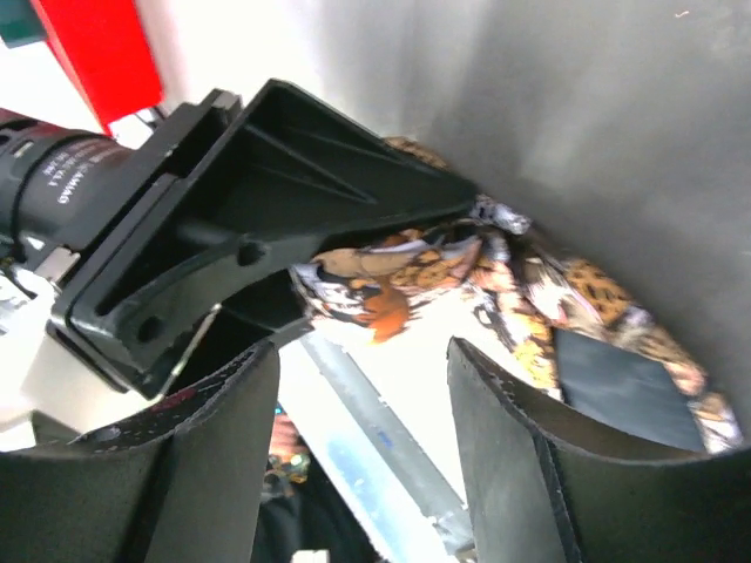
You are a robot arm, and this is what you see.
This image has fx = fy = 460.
What forward advance puts the fingertips level with the fabric at (522, 287)? In millimeters, please. Answer: 24 mm
The fabric at (522, 287) sits on which side of the fingers, left or right? Answer: Right
